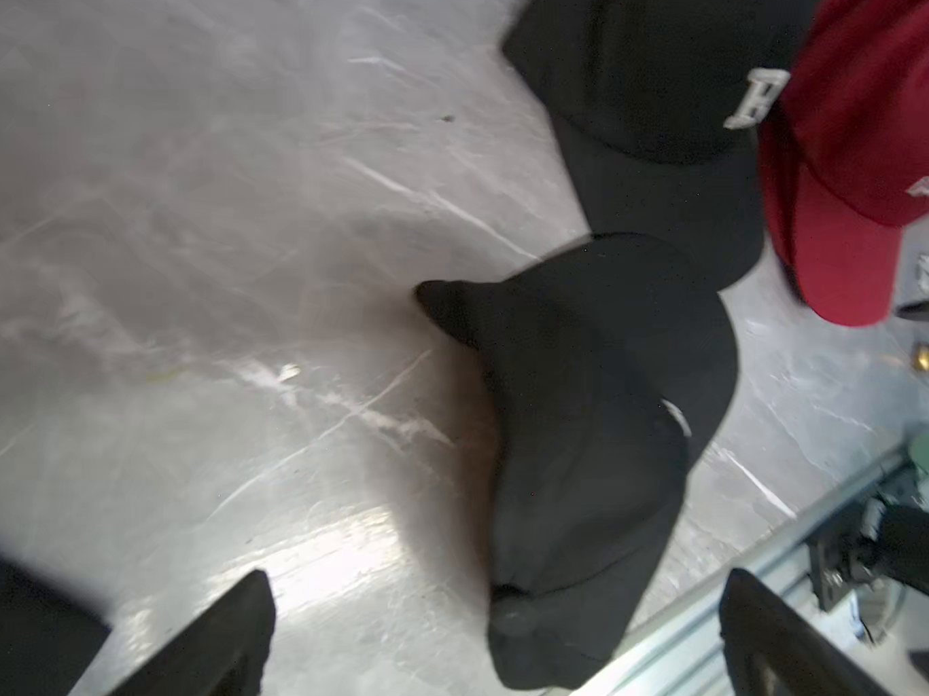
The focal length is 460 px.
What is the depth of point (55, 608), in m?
0.151
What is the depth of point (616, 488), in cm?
15.2
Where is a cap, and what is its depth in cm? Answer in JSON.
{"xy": [658, 34], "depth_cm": 22.3}
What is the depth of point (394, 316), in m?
0.216
